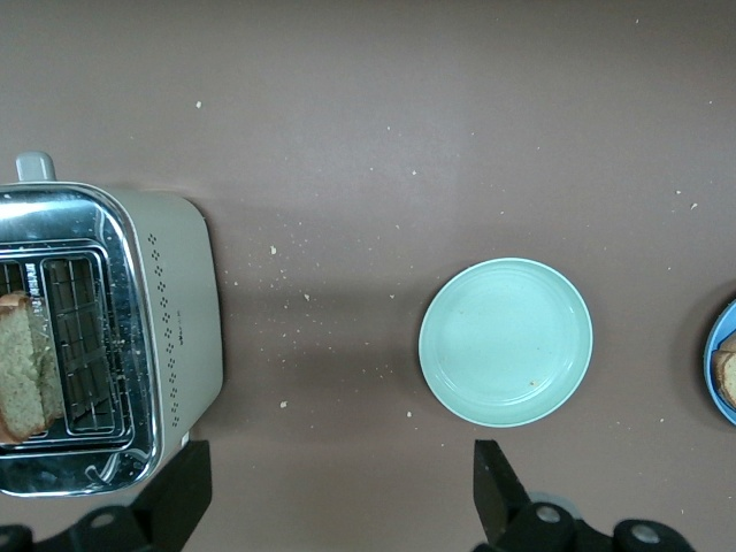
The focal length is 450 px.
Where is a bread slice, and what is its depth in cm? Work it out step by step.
Location: (23, 367)
Edge pixels: (31, 303), (31, 435)
Apparent size = 435 - 303 = 132 px
Actual size ≈ 9.8 cm
Depth = focal length * actual size / apparent size = 450 * 9.8 / 132 = 33.4 cm
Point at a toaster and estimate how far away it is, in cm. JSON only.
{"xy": [105, 342], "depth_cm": 33.4}
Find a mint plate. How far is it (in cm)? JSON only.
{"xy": [506, 342], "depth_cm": 52.3}
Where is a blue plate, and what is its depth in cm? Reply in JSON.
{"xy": [714, 367], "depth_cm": 51.7}
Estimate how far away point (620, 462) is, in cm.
55.2
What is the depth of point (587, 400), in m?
0.540
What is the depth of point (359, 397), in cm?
53.6
